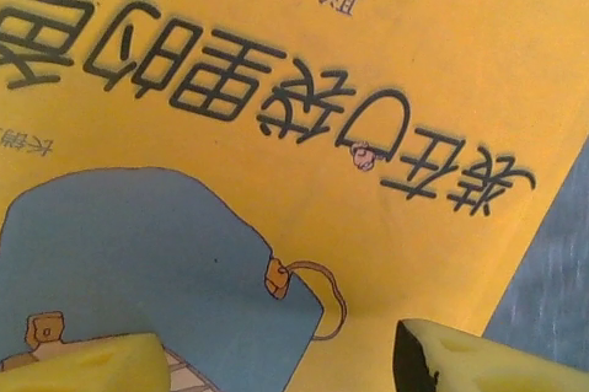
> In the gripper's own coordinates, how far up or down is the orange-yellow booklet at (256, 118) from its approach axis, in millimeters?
Shift 42 millimeters up.
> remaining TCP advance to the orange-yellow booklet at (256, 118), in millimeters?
Around 14 millimeters to go.
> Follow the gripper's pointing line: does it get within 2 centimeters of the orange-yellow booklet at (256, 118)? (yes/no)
no
